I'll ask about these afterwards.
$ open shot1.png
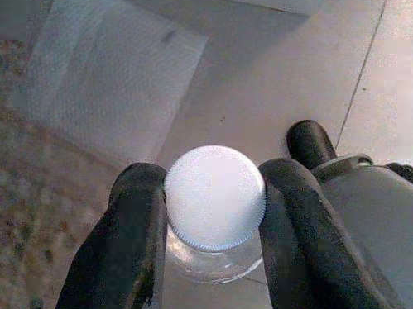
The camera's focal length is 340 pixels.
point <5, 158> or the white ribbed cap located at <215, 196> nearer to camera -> white ribbed cap located at <215, 196>
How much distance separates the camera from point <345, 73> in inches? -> 23.5
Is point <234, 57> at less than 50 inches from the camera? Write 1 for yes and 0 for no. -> 1
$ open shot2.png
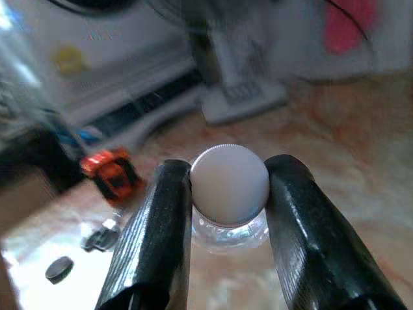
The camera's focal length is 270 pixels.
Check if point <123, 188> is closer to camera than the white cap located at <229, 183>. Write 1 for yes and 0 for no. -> 0
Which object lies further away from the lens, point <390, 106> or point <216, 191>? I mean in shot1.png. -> point <390, 106>
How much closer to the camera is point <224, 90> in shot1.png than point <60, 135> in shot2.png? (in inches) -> 11.3
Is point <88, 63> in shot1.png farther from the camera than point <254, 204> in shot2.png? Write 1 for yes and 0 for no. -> 1
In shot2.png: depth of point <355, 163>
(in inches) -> 15.9
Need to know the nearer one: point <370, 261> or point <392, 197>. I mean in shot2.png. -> point <370, 261>
